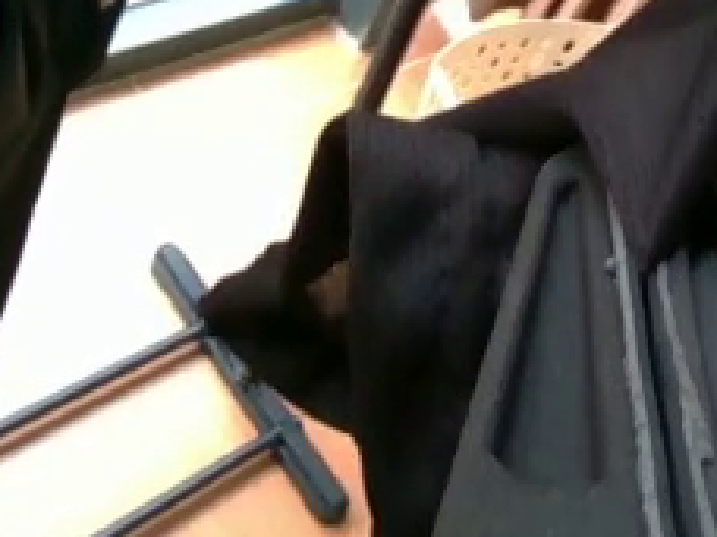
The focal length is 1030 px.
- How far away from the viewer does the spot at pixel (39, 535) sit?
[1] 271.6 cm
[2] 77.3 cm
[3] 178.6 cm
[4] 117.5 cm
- 4
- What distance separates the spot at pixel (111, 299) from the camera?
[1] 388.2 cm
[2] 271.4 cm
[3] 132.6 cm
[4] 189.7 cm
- 3
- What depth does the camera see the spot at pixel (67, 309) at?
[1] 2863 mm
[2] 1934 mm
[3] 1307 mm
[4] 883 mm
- 3
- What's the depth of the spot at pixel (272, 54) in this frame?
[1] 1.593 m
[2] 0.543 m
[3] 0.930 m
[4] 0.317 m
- 1
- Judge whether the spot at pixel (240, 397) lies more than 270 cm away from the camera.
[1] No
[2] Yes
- 1
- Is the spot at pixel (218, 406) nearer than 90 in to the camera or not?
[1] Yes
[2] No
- 1
